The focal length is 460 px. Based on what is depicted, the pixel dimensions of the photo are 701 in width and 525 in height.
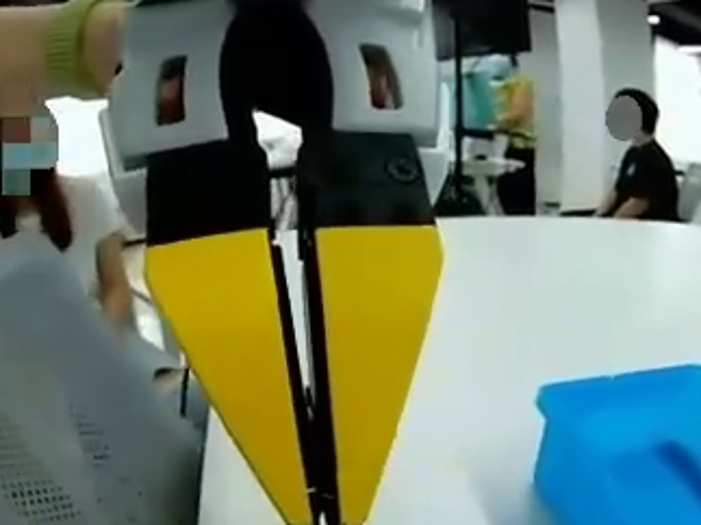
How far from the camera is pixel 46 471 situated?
5.87 inches

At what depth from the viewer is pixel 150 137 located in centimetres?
8.2

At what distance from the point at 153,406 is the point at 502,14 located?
1936mm

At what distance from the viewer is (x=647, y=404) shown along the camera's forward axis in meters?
0.200

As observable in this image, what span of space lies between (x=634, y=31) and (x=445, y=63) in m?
2.580

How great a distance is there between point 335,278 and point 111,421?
0.183 m

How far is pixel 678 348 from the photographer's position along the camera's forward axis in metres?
0.328

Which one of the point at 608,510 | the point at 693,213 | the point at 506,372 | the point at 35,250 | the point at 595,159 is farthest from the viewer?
the point at 595,159

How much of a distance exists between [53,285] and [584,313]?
0.425 metres

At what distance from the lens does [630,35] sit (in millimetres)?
3052

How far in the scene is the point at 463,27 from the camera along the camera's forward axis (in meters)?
1.716

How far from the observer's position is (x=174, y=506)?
0.640ft

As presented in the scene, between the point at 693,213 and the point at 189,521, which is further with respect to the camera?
the point at 693,213

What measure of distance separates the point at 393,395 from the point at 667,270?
65.0cm

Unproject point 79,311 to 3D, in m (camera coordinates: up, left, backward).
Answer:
(-0.019, 0.141, -0.208)

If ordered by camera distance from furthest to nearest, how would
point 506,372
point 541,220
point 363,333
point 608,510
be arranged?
point 541,220
point 506,372
point 608,510
point 363,333

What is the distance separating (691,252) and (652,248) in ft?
0.307

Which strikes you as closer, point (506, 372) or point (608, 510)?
point (608, 510)

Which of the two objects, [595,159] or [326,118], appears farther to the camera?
[595,159]

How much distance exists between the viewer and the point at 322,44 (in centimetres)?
10.2

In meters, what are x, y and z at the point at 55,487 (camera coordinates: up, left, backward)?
(-0.089, 0.127, -0.148)

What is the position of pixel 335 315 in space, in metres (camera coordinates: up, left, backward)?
(-0.008, 0.002, -0.071)

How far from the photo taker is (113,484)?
0.175 m
